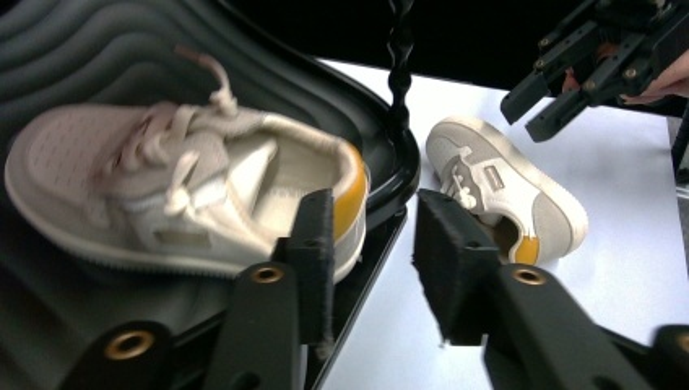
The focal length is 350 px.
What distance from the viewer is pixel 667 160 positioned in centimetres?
37.0

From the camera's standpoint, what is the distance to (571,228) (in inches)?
10.40

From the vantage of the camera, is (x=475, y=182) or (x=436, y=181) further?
(x=436, y=181)

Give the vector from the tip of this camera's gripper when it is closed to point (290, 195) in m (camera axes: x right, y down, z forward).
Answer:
(-0.039, -0.007, 0.080)

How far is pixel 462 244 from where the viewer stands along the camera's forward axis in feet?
0.24

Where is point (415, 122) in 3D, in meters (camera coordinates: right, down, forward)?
(0.088, -0.091, 0.443)

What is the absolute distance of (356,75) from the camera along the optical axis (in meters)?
0.53

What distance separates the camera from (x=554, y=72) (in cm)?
29.1

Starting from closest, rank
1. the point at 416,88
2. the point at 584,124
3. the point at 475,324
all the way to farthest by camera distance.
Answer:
the point at 475,324
the point at 584,124
the point at 416,88

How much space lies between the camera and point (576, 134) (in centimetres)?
40.5

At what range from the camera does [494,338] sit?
7.0 centimetres

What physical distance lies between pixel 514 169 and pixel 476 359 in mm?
150

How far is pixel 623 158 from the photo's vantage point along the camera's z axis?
1.232 feet

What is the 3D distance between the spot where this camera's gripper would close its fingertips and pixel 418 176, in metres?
0.14

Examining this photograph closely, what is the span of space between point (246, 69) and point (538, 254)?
267mm

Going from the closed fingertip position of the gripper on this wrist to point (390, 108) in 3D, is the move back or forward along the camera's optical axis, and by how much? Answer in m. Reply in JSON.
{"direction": "forward", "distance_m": 0.146}

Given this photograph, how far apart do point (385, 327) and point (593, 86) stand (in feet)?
0.77

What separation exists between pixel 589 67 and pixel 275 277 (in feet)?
1.10

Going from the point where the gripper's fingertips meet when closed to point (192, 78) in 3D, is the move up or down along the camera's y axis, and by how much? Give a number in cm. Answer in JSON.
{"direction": "up", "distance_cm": 9.5}

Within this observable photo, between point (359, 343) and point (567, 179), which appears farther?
point (567, 179)

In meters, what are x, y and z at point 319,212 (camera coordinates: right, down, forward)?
(-0.007, 0.005, 0.097)

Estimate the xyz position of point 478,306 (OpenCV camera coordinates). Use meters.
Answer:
(0.029, 0.024, 0.076)

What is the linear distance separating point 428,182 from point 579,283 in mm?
160

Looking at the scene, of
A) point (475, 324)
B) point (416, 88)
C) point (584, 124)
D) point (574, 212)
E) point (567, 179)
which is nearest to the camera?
point (475, 324)

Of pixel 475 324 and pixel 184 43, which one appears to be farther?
pixel 184 43

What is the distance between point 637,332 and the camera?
0.851ft

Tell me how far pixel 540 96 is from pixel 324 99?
0.603ft
